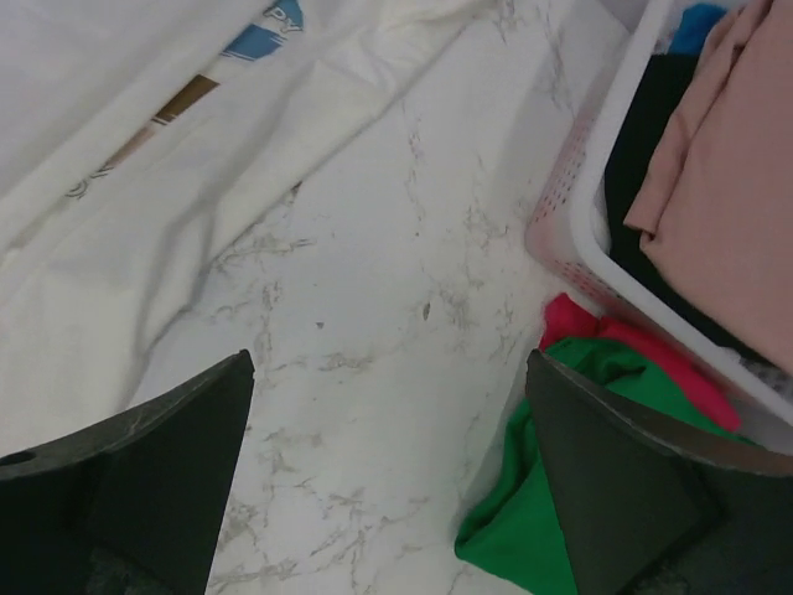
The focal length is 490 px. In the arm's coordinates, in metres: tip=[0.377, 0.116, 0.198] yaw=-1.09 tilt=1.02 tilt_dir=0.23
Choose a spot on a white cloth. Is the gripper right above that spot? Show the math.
White cloth: at (94, 288)
Where the gripper would land: (286, 357)
Offset right in the image: about -0.113 m
Offset up in the image: about 0.041 m
Image right, in the arm's axes = (cos(yaw), sin(yaw)) = (cos(-1.09), sin(-1.09)) = (0.462, -0.887)
Image up, in the arm's axes = (-sin(yaw), cos(yaw)) = (0.887, 0.462)
Move = offset right * image right + offset up * image up = -0.113 * (0.462, -0.887) + 0.041 * (0.887, 0.462) = (-0.016, 0.119) m
New position = tip + move = (0.377, 0.116) + (-0.016, 0.119) = (0.361, 0.235) m
Length of the move = sqrt((-0.016)^2 + 0.119^2) = 0.120 m
Lined up (within 0.02 m)? 0.120 >= 0.02, so no
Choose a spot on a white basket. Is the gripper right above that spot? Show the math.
White basket: at (560, 234)
Where the gripper would land: (286, 357)
Offset right in the image: about 0.166 m
Offset up in the image: about 0.080 m
Image right, in the arm's axes = (cos(yaw), sin(yaw)) = (cos(-1.09), sin(-1.09)) = (0.462, -0.887)
Image up, in the arm's axes = (-sin(yaw), cos(yaw)) = (0.887, 0.462)
Move = offset right * image right + offset up * image up = 0.166 * (0.462, -0.887) + 0.080 * (0.887, 0.462) = (0.148, -0.110) m
New position = tip + move = (0.377, 0.116) + (0.148, -0.110) = (0.525, 0.006) m
Length of the move = sqrt(0.148^2 + (-0.110)^2) = 0.184 m
Lined up (within 0.02 m)? 0.184 >= 0.02, so no
